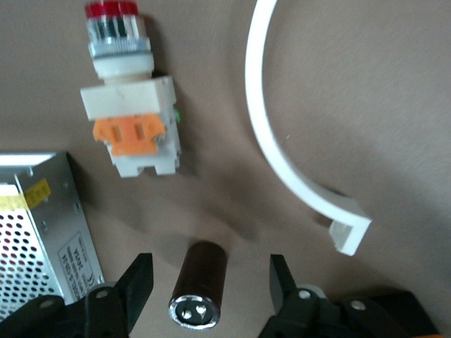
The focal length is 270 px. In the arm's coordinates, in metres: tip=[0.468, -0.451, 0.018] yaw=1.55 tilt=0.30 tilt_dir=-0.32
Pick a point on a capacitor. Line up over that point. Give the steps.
Capacitor: pixel (198, 294)
Going straight down, the gripper lands at: (210, 275)
Error right in the picture ≈ -0.005 m
Error up in the picture ≈ 0.002 m
Picture right, in the arm's axes = (cos(yaw), sin(yaw)) = (cos(1.55), sin(1.55)) = (0.021, 1.000)
Picture up, in the arm's axes = (-sin(yaw), cos(yaw)) = (-1.000, 0.021)
Move = error right · picture right + error up · picture up = -0.005 · (0.021, 1.000) + 0.002 · (-1.000, 0.021) = (-0.002, -0.005) m
Goal = tip + move = (0.468, -0.451) + (-0.002, -0.005) = (0.466, -0.456) m
Length of the move = √((-0.002)² + (-0.005)²) = 0.005 m
Lined up before the move (within 0.02 m)? 0.005 < 0.02, so yes
